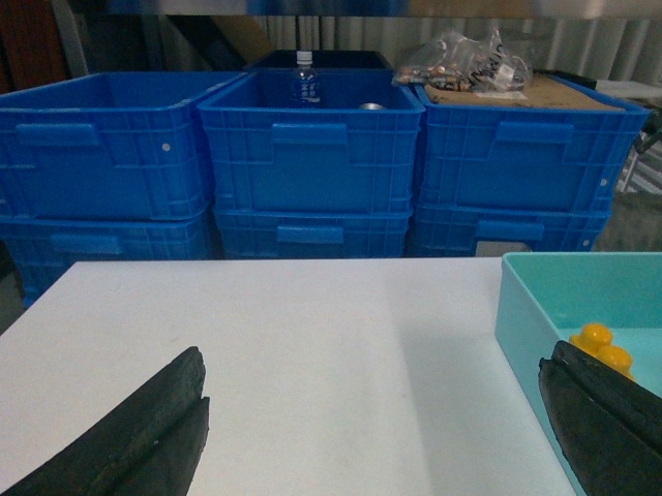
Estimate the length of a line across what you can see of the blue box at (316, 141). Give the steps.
Real size ~ 29.2 cm
Edge pixels: (209, 140), (414, 143)
Apparent size = sqrt((414 - 209)**2 + (143 - 140)**2) = 205 px
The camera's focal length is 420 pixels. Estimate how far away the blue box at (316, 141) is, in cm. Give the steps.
Distance = focal length * real size / apparent size = 420 * 29.2 / 205 = 59.8 cm
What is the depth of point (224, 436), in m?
0.367
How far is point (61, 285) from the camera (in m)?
0.564
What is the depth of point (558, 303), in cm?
47.0
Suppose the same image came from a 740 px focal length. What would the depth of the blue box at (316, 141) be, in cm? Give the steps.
Distance = focal length * real size / apparent size = 740 * 29.2 / 205 = 105.4 cm
